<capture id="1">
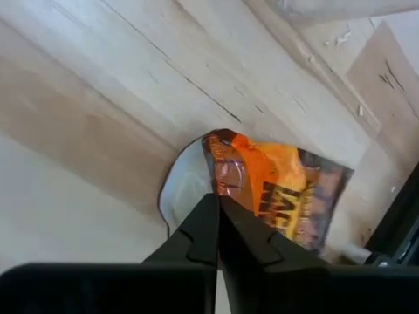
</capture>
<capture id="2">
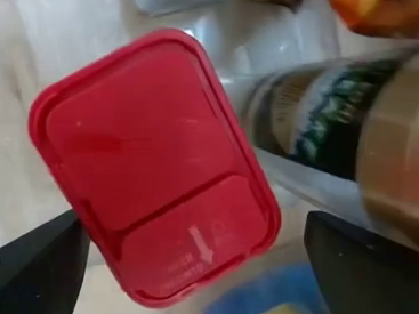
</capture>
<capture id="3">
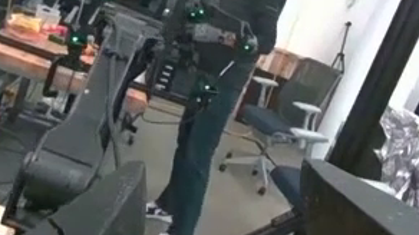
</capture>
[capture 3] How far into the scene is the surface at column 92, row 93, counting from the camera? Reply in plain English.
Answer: Its depth is about 50 cm.
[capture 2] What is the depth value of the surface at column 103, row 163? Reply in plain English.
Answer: The camera is 9 cm from the surface at column 103, row 163.
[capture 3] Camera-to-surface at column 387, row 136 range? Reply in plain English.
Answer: 261 cm or so.
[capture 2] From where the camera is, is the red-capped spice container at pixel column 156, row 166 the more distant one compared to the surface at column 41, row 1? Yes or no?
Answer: No
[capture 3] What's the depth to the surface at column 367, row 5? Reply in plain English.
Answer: About 411 cm from the camera.
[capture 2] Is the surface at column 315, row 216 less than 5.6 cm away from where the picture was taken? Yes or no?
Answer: No
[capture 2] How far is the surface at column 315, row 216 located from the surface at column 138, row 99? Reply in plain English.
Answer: About 6 cm.
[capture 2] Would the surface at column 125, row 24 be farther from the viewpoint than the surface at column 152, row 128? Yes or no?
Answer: Yes
